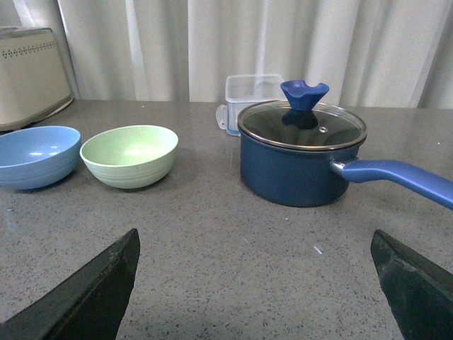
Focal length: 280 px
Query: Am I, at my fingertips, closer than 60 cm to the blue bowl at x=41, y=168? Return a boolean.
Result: True
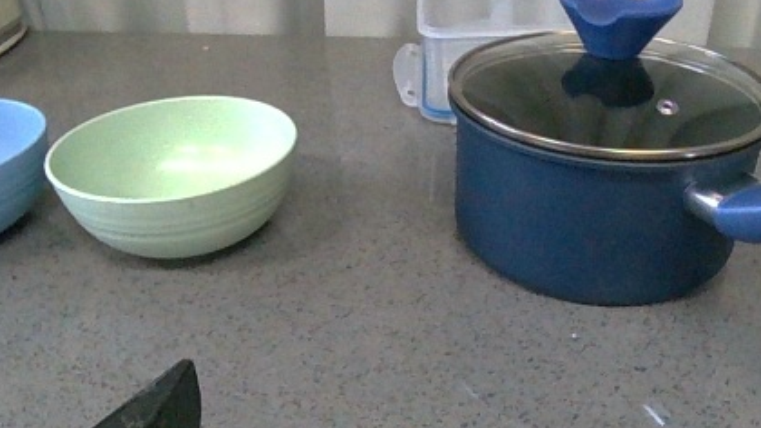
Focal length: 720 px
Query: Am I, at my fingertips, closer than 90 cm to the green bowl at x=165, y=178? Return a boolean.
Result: True
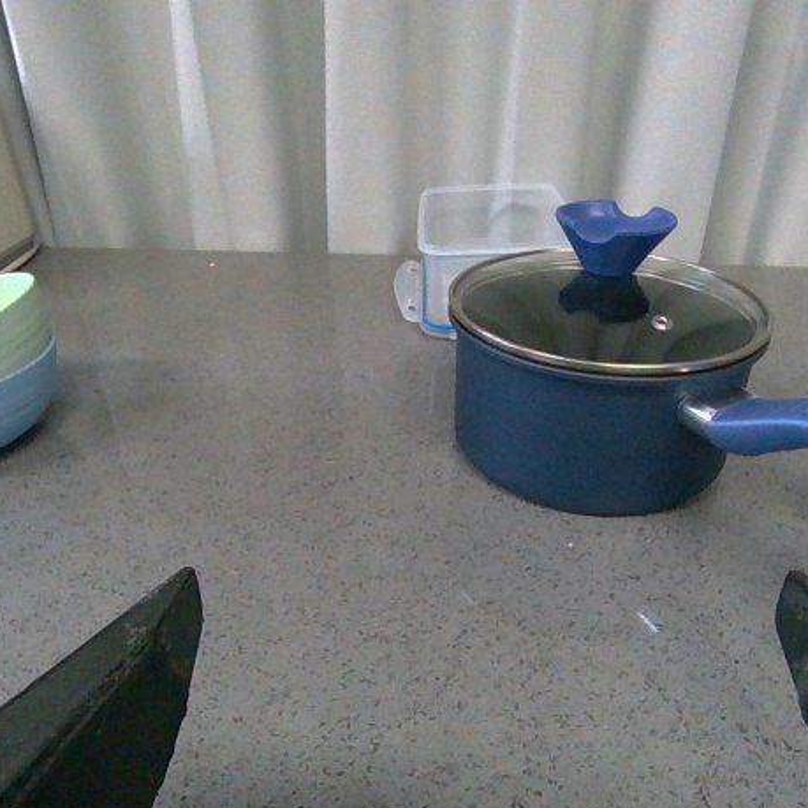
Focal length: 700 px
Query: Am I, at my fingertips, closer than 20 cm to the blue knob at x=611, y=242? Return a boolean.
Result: False
